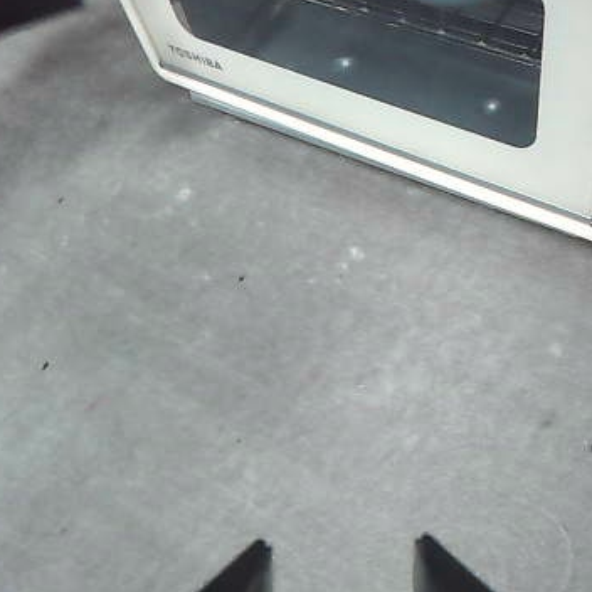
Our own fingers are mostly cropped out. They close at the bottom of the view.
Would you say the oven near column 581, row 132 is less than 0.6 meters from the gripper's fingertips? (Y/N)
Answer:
Y
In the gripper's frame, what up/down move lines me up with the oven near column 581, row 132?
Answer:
0.054 meters up
